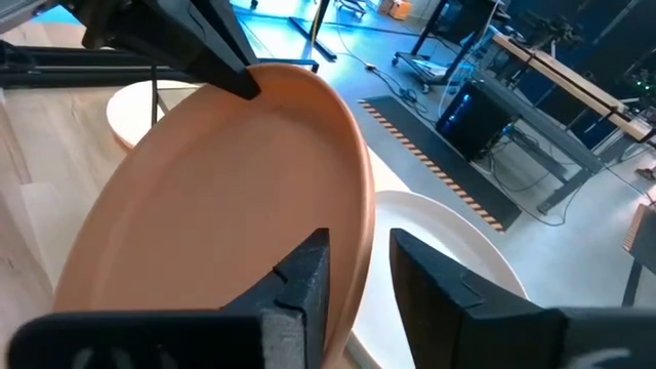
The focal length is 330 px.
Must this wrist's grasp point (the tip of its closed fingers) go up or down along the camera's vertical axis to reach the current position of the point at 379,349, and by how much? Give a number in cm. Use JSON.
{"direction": "down", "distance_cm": 9.5}

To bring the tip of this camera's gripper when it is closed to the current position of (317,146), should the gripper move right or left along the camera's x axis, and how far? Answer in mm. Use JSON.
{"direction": "left", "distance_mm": 19}

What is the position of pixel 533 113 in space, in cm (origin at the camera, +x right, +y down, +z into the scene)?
(154.9, -56.2, 257.8)

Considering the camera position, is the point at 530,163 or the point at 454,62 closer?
the point at 530,163

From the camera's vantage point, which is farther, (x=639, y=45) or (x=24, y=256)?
(x=639, y=45)

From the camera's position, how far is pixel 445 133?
284.5 centimetres

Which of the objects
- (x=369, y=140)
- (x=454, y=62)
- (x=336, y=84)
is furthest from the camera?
(x=454, y=62)

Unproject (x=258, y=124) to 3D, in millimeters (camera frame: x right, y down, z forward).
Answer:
(-41, -33, 180)

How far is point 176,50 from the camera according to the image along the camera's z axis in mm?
162

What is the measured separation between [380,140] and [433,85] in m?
1.463

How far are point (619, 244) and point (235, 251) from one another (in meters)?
3.581

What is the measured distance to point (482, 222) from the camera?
7.226ft

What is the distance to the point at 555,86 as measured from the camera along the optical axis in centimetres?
261.3

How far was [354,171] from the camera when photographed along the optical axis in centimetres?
12.4

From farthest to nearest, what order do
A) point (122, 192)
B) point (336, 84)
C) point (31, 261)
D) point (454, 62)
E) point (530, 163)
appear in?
point (454, 62), point (530, 163), point (336, 84), point (31, 261), point (122, 192)

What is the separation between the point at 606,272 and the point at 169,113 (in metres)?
3.075

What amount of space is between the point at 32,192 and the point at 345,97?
8.008 ft

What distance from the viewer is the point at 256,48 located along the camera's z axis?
2.663m

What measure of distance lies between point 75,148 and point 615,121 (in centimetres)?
283.7

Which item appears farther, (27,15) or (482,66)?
(482,66)

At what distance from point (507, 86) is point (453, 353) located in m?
3.158

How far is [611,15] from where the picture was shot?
3088 mm

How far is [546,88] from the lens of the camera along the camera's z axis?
2702mm

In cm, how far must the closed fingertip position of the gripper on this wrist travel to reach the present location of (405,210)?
22.8

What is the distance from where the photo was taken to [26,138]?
395 millimetres

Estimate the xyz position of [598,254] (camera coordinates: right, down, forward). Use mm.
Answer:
(2002, 529, 2505)

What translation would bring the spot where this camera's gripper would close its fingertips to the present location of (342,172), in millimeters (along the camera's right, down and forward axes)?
(-7, -23, 23)
